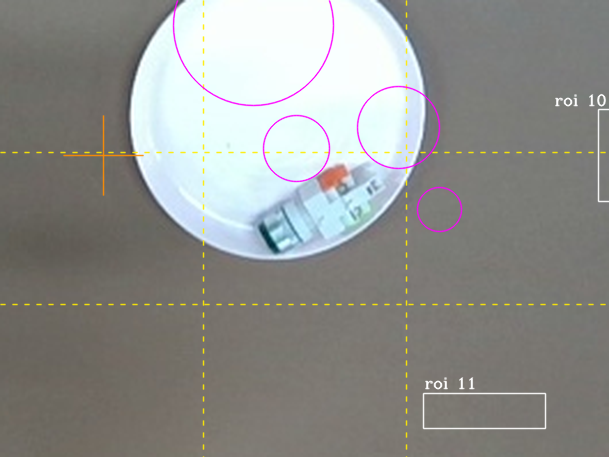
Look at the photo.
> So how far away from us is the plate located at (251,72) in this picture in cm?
about 56.9cm
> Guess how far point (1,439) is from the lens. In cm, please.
about 62.7cm
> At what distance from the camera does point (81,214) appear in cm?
about 58.4cm
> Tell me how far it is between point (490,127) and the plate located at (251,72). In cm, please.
about 15.9cm
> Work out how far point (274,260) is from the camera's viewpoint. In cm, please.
about 60.7cm
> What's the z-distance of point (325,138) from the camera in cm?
about 58.7cm
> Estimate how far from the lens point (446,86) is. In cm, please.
about 58.6cm
